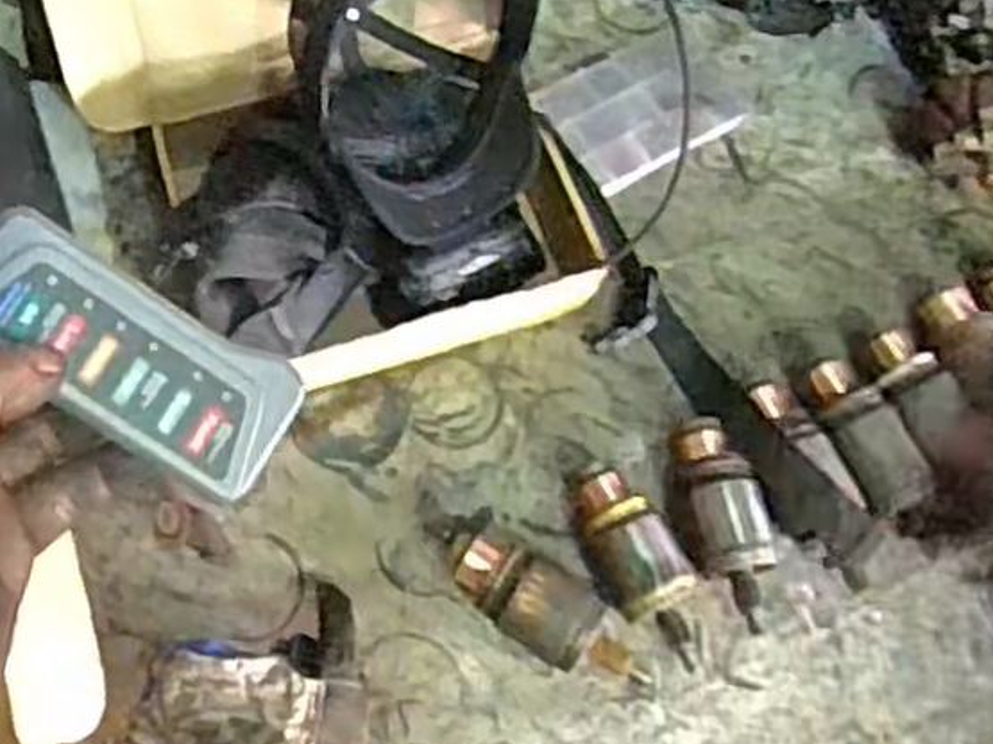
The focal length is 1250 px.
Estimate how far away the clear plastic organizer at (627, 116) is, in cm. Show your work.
Endpoints: (568, 148), (708, 72)
Physical size ≈ 12.5 cm
Apparent size = sqrt((708 - 568)^2 + (148 - 72)^2) = 159 px
Depth = focal length * physical size / apparent size = 1250 * 12.5 / 159 = 98.3 cm
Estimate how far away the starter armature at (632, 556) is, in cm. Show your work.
Endpoints: (577, 473), (694, 670)
Physical size ≈ 15.0 cm
Apparent size = sqrt((694 - 577)^2 + (670 - 473)^2) = 229 px
Depth = focal length * physical size / apparent size = 1250 * 15.0 / 229 = 81.9 cm
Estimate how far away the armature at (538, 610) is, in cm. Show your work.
Endpoints: (428, 523), (650, 684)
Physical size ≈ 17.2 cm
Apparent size = sqrt((650 - 428)^2 + (684 - 523)^2) = 274 px
Depth = focal length * physical size / apparent size = 1250 * 17.2 / 274 = 78.5 cm
